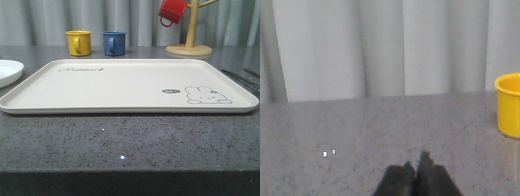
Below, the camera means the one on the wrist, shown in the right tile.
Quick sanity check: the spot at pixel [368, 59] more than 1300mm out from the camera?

no

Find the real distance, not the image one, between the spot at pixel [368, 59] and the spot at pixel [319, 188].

297mm

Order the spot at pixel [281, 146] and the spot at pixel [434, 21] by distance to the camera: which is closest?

the spot at pixel [281, 146]

